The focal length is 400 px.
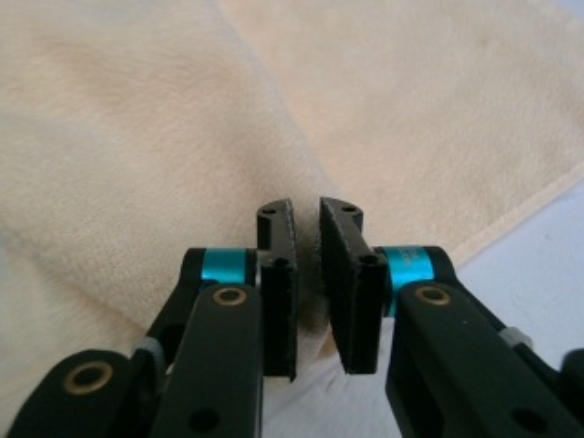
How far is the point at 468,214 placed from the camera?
0.166 m

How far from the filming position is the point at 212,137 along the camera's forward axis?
0.545 ft

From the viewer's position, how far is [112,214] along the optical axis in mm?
143

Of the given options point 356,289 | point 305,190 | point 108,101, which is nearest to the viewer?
point 356,289

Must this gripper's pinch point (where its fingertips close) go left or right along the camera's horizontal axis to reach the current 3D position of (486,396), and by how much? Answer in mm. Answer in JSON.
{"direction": "right", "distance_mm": 23}

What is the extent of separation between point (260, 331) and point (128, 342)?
7.6cm

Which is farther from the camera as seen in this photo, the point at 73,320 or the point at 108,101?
the point at 108,101

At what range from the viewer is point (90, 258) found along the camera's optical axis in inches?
5.13

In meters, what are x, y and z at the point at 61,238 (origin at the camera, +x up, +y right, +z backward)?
(-0.007, -0.081, -0.134)

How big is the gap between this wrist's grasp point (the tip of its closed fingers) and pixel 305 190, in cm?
4.2

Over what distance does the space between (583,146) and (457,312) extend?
163mm

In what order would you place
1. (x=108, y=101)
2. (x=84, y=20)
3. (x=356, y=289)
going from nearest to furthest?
(x=356, y=289), (x=108, y=101), (x=84, y=20)

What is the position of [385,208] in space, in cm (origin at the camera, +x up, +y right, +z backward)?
(0.4, 3.8, -16.6)

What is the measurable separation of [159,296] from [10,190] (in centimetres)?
7.9

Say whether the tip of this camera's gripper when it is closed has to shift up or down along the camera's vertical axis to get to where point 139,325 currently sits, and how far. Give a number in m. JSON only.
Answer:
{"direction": "down", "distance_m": 0.028}

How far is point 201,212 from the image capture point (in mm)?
148

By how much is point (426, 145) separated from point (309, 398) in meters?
0.119

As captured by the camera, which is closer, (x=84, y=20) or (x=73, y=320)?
(x=73, y=320)

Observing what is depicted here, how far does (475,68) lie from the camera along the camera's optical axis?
8.14 inches

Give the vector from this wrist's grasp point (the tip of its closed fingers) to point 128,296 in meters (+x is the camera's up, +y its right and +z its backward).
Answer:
(-0.019, -0.054, -0.013)

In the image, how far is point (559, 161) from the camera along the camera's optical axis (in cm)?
18.0

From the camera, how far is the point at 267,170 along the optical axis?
156 millimetres

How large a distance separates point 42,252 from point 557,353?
0.179 meters

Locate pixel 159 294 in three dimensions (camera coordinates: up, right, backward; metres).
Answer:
(-0.024, -0.043, -0.125)

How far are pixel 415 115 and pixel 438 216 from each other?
0.177 feet

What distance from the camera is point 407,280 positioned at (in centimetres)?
8.1

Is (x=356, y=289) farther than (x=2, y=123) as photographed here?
No
